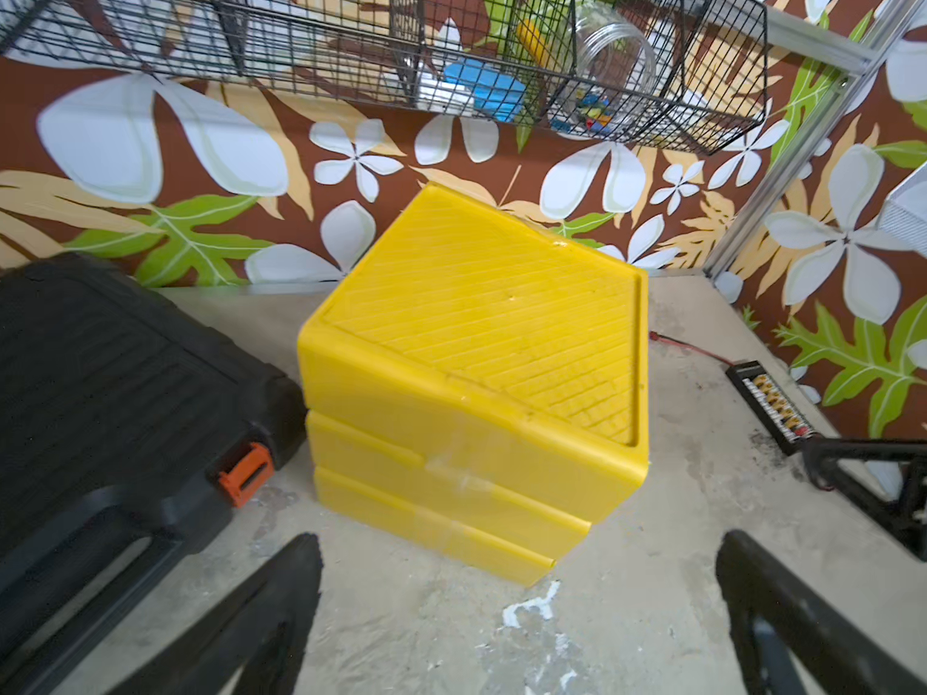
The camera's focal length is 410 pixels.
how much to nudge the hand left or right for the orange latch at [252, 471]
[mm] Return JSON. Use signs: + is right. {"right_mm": -216}
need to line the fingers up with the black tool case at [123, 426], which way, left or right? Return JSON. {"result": "left"}
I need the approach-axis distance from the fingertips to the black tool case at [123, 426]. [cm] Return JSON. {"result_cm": 17.0}
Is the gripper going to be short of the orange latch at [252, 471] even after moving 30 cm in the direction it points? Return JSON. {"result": false}
